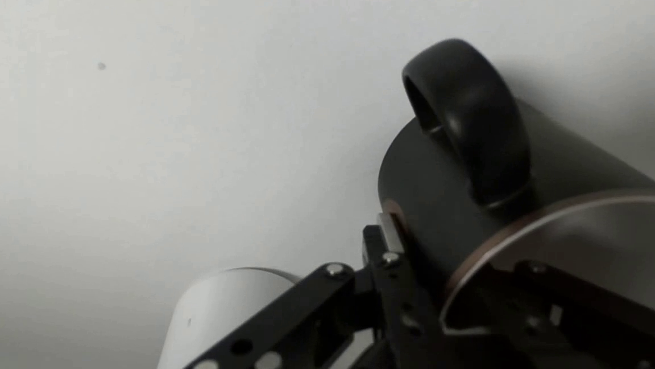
Looking at the surface at x=506, y=7 and the surface at x=433, y=267, the one further back is the surface at x=506, y=7.
Looking at the surface at x=249, y=264 and the surface at x=202, y=24, the one further back is the surface at x=249, y=264.
Looking at the surface at x=289, y=32 and the surface at x=637, y=163, the one further back is the surface at x=637, y=163.
distance from the surface at x=249, y=264 to the surface at x=202, y=24 is roughly 12 cm
